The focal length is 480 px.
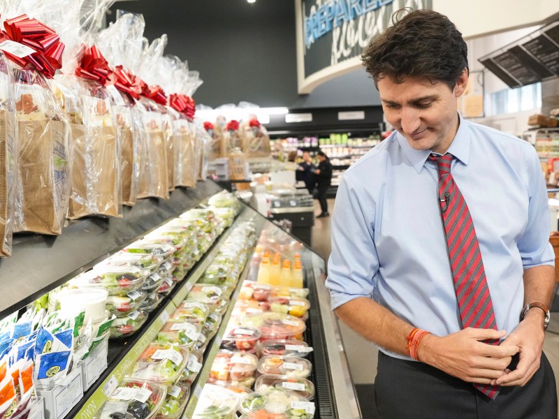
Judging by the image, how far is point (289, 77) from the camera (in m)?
11.0

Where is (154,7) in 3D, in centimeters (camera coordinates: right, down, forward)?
(-280, -451, 1070)

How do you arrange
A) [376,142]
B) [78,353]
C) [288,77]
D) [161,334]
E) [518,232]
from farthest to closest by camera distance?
[376,142] > [288,77] > [161,334] > [518,232] > [78,353]

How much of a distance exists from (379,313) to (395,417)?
1.05 feet

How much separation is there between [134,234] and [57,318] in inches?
17.8

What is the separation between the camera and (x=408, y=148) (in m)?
1.38

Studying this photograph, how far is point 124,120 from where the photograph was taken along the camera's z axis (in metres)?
1.71

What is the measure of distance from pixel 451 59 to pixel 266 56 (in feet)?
33.3

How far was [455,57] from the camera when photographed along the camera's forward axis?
1197 millimetres

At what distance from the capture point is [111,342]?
1.47m

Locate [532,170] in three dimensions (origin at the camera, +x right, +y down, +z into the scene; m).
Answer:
(0.72, -0.11, 1.38)

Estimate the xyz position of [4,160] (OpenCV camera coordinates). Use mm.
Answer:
(-536, -95, 934)

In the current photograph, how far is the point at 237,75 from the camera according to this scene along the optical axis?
10.9 metres

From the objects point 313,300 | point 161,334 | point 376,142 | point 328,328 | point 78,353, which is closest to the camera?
point 78,353

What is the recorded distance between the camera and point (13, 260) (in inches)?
38.6

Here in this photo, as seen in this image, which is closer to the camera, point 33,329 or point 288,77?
point 33,329

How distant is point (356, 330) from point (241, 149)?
3.63m

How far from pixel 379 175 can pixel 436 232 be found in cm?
22

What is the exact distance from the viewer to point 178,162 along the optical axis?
2.44 m

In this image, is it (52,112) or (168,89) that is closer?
(52,112)

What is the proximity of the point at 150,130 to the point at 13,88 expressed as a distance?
984 millimetres

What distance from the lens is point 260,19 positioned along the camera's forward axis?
10.6 metres

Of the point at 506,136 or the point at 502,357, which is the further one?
the point at 506,136
